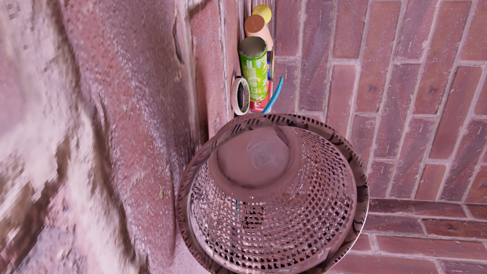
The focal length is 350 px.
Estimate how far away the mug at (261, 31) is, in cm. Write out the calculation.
Opposite edges: (253, 14), (268, 51)
Actual size ≈ 11.3 cm
Apparent size = √((268 − 253)² + (51 − 14)²) = 40 px
Distance from the camera = focal length × actual size / apparent size = 350 × 11.3 / 40 = 98.9 cm
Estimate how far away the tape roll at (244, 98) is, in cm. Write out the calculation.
Opposite edges: (240, 77), (240, 115)
Actual size ≈ 8.9 cm
Apparent size = 115 − 77 = 38 px
Distance from the camera = focal length × actual size / apparent size = 350 × 8.9 / 38 = 82.0 cm
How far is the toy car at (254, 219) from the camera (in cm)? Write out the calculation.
Opposite edges: (248, 204), (248, 232)
Actual size ≈ 9.5 cm
Apparent size = 232 − 204 = 28 px
Distance from the camera = focal length × actual size / apparent size = 350 × 9.5 / 28 = 118.8 cm
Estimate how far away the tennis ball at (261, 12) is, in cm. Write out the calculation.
Opposite edges: (253, 8), (271, 19)
Actual size ≈ 6.7 cm
Apparent size = √((271 − 253)² + (19 − 8)²) = 21 px
Distance from the camera = focal length × actual size / apparent size = 350 × 6.7 / 21 = 111.7 cm
